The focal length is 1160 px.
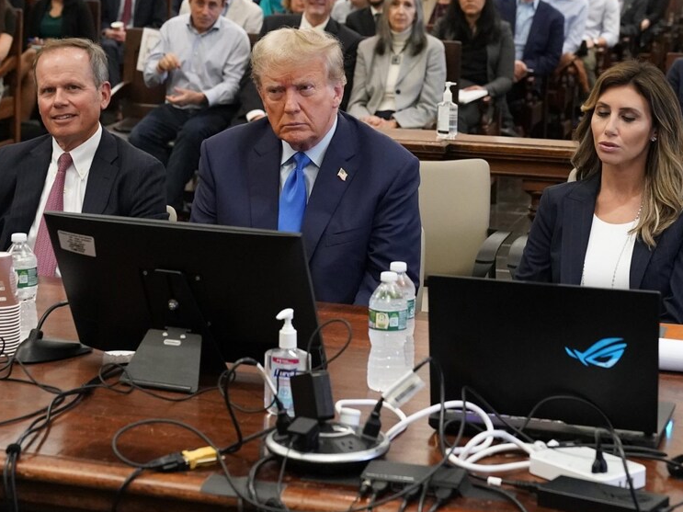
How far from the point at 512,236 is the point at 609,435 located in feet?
7.94

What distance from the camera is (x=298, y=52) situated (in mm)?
2940

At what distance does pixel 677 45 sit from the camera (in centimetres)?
1081

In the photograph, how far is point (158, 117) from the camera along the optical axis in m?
6.80

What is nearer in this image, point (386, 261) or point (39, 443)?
point (39, 443)

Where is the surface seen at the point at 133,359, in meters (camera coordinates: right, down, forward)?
(-0.41, 0.20, 2.28)

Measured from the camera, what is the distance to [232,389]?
2.26m

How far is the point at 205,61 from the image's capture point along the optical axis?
6.84 metres

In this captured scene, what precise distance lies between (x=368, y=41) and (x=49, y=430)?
16.4 ft

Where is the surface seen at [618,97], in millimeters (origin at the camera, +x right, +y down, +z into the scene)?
(764, -436, 3201)

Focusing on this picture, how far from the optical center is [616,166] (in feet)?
10.5

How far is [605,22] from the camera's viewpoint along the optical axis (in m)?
9.89

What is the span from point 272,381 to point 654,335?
67 cm

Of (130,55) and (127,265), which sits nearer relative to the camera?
(127,265)

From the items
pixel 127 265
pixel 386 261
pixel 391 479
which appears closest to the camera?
pixel 391 479

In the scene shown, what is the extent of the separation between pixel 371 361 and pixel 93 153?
4.52ft

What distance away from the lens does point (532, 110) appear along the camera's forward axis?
7883mm

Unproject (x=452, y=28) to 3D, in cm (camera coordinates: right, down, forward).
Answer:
(70, -144, 734)

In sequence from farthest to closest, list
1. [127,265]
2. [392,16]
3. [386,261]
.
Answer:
[392,16] → [386,261] → [127,265]

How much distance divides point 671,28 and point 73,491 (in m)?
9.80

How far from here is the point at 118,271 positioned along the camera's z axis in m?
2.26

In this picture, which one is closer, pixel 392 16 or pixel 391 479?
pixel 391 479

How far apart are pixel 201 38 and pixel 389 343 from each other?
4885mm
